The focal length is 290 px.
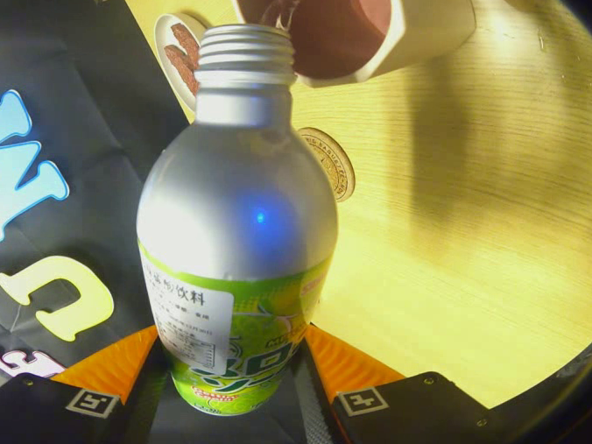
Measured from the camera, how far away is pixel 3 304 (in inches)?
19.36

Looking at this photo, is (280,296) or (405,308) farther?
(405,308)

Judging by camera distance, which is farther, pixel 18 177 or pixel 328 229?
pixel 18 177

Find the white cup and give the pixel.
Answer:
(433, 10)

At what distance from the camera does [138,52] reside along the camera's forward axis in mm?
510

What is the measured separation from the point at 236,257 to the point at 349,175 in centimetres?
26.0

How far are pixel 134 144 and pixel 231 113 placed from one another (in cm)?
65.8

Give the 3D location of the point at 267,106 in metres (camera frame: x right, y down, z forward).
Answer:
(-0.006, -0.035, 0.071)

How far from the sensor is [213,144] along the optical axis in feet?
0.230

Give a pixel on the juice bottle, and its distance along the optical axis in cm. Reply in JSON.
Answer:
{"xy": [236, 236], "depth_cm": 6.8}

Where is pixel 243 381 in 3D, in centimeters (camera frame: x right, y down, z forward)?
(-1.9, 8.0, 10.5)

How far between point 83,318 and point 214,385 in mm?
822

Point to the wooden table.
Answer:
(495, 221)

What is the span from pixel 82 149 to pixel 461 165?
730mm

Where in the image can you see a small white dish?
(172, 40)

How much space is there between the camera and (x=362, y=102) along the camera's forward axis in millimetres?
232

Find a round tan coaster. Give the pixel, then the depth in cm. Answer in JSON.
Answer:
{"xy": [333, 164], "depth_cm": 31.6}

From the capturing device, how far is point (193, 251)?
0.068 metres

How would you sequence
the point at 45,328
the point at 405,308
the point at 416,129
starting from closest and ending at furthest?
the point at 416,129 < the point at 405,308 < the point at 45,328

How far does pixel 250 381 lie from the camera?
107mm

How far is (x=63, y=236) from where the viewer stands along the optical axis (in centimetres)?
55.8

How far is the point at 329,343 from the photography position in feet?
0.414
